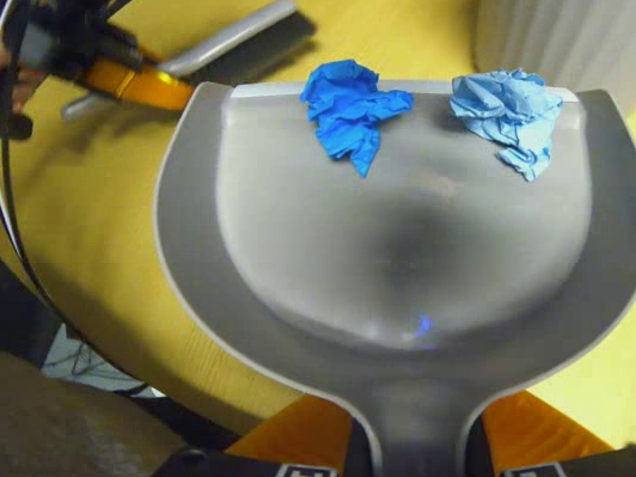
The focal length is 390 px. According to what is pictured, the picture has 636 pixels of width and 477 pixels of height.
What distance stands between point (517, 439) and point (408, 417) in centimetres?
3.3

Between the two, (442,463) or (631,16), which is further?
(631,16)

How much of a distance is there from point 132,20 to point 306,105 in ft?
1.780

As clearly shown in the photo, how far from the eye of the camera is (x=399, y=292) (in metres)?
0.156

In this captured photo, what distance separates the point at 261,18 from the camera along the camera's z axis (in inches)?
10.89

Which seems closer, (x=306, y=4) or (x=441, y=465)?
(x=441, y=465)

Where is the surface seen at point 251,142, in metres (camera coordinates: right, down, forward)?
(-0.035, -0.054, 0.188)

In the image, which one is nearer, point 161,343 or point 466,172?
point 466,172

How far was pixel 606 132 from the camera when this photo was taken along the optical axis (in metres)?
0.133

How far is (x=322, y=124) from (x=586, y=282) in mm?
141

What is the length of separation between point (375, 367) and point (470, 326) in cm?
4.3

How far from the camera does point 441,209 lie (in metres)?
0.160

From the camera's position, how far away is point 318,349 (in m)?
0.146

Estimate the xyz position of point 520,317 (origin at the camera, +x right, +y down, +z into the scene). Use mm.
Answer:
(80, 39, 137)

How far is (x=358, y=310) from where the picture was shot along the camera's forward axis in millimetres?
157

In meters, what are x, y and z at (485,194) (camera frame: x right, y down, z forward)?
(0.074, -0.022, 0.156)

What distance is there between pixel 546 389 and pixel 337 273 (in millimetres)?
163

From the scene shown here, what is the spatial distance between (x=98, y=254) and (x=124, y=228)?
0.039 metres

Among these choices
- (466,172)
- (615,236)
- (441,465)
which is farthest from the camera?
(466,172)

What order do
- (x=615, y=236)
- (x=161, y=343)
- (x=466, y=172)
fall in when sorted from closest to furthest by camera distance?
(x=615, y=236), (x=466, y=172), (x=161, y=343)

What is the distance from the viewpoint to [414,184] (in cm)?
16.6

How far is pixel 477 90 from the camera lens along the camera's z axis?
14.8cm

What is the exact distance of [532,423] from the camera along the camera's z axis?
0.285 ft
